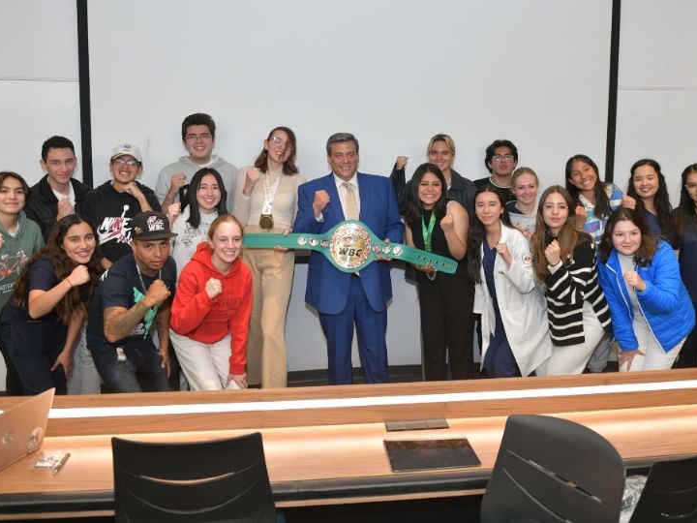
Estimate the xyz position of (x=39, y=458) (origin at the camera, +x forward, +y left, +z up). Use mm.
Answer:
(2607, 1075, -686)

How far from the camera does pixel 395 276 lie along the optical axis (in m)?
5.85

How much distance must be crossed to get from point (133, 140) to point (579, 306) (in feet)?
11.0

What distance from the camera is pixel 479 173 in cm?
576

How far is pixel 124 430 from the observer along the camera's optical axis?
280 centimetres

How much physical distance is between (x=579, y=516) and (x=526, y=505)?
0.18 m

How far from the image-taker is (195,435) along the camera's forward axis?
2.77 m

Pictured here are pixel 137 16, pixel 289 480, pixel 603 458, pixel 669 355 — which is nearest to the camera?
pixel 603 458

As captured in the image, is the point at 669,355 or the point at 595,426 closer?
the point at 595,426

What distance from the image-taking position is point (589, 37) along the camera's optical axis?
572 cm

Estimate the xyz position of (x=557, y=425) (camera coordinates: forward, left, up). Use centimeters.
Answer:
(211, -61, -48)

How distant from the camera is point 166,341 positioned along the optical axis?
4.07 m

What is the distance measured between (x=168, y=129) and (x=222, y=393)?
10.1 feet

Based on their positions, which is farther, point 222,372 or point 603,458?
point 222,372

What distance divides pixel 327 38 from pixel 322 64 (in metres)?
0.20

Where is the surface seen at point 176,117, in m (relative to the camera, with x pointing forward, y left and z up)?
(5.43, 1.25, 1.05)

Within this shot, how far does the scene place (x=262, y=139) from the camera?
5555mm

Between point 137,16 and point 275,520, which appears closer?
point 275,520

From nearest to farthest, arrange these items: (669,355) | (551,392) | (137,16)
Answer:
1. (551,392)
2. (669,355)
3. (137,16)

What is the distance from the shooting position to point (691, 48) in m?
5.86

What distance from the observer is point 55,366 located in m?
3.98

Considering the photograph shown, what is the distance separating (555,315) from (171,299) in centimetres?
211

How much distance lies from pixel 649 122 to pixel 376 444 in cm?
435
